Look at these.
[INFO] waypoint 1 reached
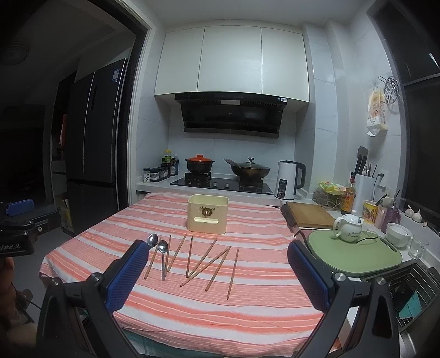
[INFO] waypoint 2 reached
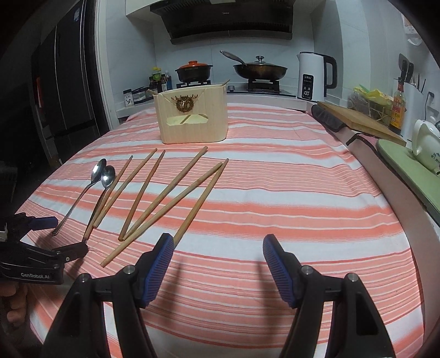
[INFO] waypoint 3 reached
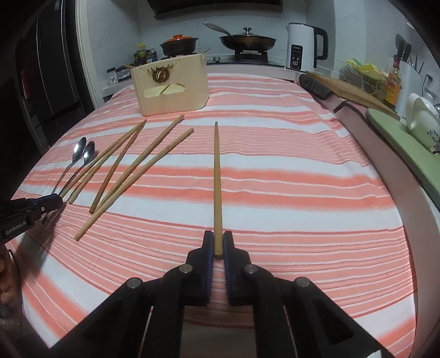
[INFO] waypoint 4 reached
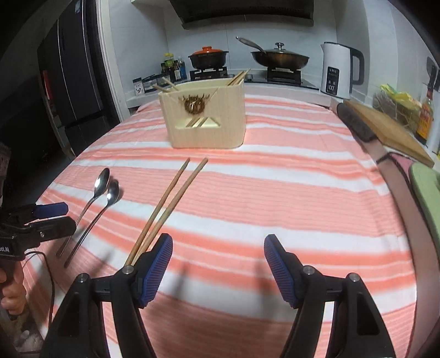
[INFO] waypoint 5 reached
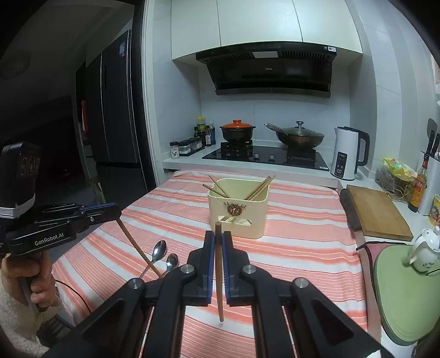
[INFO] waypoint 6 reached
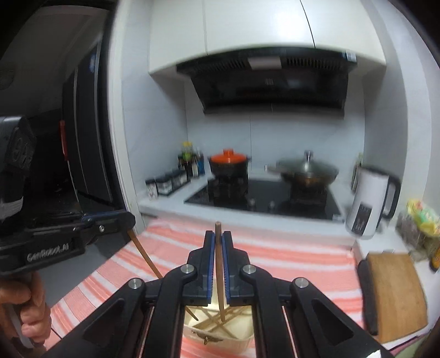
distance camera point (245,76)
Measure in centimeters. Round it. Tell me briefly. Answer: Depth: 75 cm.
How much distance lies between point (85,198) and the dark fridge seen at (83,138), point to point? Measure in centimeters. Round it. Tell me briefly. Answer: 54 cm
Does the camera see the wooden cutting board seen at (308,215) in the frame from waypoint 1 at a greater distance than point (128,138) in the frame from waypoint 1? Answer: Nope.
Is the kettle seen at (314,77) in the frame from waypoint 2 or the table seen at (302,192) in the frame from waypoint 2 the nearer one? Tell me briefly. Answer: The table, it seems.
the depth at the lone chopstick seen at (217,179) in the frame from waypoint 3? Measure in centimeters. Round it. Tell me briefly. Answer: It's roughly 19 cm from the lens.
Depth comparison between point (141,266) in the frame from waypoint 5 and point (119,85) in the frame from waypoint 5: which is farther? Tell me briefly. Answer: Point (119,85) in the frame from waypoint 5, I'd say.
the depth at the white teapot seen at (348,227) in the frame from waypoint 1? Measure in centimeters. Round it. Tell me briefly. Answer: Its depth is about 44 cm.
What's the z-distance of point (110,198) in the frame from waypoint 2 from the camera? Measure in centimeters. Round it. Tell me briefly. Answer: It's roughly 23 cm from the lens.
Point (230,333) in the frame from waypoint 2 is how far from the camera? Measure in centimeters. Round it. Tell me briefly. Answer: 9 cm.
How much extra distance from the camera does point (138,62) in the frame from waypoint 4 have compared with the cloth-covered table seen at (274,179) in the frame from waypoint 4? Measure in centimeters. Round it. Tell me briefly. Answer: My estimate is 50 cm.
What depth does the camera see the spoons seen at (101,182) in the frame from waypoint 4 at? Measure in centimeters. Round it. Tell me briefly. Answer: 28 cm.
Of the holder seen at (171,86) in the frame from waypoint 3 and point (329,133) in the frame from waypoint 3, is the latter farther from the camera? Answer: Nope.
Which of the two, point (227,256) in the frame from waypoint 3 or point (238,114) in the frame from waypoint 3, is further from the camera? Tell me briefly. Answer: Farther: point (238,114) in the frame from waypoint 3
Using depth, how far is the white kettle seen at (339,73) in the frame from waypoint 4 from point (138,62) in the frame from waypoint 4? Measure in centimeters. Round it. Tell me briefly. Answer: roughly 109 cm
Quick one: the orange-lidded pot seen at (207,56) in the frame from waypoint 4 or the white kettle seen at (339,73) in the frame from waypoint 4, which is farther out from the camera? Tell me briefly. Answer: The orange-lidded pot, it's more distant.
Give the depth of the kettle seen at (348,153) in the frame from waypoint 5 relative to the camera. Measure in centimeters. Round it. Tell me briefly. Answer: Roughly 59 cm.
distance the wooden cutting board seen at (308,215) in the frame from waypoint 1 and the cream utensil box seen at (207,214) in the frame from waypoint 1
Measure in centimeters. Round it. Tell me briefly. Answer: It's about 47 cm.
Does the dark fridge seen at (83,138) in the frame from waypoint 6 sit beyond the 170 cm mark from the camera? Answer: Nope.
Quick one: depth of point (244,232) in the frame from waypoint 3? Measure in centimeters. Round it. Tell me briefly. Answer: That's 14 cm.
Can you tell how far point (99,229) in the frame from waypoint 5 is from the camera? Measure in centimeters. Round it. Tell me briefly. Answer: Somewhere near 53 cm.
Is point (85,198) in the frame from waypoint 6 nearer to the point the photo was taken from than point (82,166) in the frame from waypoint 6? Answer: Nope.
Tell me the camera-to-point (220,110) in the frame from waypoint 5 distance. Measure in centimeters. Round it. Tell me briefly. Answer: Approximately 135 cm.
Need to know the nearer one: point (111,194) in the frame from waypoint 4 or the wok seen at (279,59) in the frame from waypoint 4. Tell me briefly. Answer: Point (111,194) in the frame from waypoint 4, by the look of it.
